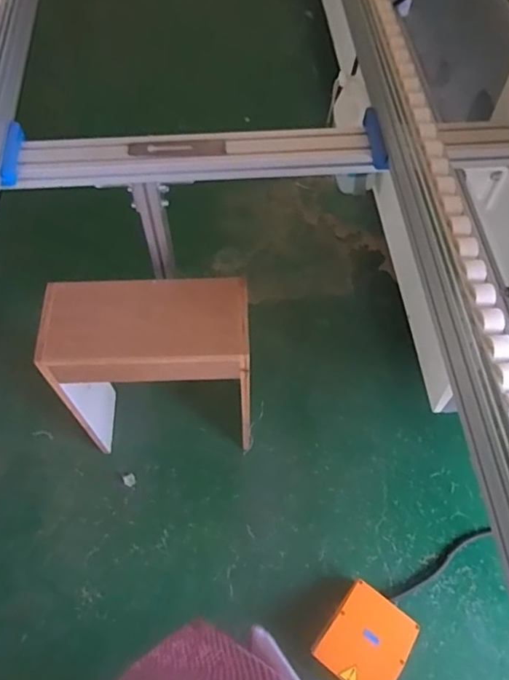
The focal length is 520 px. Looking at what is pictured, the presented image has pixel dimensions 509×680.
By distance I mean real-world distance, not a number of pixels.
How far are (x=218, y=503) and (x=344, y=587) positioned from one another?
15.71 inches

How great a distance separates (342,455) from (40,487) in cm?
89.7

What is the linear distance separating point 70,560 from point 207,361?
0.711 meters

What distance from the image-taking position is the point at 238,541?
1.385 metres

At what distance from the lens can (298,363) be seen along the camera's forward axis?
1.654 metres

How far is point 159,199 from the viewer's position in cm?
104.7

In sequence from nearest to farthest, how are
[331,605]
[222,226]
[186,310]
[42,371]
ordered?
[42,371], [186,310], [331,605], [222,226]

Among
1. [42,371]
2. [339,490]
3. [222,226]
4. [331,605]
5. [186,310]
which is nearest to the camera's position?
[42,371]

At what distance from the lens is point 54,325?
3.567 feet

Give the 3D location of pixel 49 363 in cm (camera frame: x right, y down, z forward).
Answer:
(-41.5, 5.1, 105.2)

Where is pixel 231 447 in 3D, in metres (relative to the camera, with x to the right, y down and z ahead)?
(-0.066, 0.314, 1.479)

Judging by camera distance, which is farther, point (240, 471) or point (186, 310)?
point (240, 471)

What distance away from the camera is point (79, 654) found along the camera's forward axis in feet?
4.308

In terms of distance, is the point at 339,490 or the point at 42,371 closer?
the point at 42,371

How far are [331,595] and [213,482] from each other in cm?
43.3

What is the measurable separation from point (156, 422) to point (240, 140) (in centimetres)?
81.1

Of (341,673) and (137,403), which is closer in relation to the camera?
(341,673)

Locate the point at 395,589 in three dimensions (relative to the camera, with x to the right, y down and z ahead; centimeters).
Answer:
(35.9, 63.9, 129.1)

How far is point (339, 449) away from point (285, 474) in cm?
17.8

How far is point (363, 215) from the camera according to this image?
1.988m

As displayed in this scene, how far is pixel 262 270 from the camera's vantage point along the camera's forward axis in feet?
6.523

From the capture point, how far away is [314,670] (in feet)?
4.047

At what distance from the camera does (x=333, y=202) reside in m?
2.076
